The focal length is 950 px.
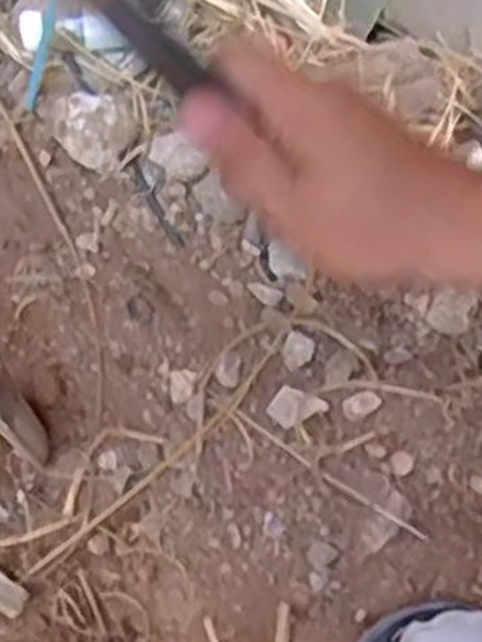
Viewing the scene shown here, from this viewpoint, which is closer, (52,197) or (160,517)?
(160,517)

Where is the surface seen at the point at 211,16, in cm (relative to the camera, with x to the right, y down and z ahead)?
(-2.4, -25.1, 77.3)

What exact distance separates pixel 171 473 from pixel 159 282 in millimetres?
146

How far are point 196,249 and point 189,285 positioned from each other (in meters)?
0.030

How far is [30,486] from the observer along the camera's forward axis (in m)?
0.657

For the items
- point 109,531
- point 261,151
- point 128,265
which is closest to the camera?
point 261,151

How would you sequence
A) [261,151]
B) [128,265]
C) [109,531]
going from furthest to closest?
[128,265] → [109,531] → [261,151]

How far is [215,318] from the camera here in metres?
0.713

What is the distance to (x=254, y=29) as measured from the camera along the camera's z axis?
0.767 metres

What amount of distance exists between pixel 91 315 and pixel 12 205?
0.113 metres

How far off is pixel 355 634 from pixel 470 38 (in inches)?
18.33

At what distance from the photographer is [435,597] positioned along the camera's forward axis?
0.637m

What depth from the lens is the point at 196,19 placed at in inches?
30.69

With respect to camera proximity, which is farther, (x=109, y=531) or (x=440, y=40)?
(x=440, y=40)

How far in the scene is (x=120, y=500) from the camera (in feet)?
2.139

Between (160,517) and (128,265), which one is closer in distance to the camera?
(160,517)

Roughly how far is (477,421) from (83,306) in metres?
0.296

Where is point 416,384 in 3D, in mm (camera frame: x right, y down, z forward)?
(125, 45, 699)

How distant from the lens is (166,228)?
28.81 inches

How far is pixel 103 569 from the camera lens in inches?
25.04

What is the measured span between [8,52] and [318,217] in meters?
0.494

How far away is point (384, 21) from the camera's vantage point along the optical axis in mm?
791

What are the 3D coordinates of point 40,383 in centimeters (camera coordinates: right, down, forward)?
(-14.3, 4.4, 67.5)
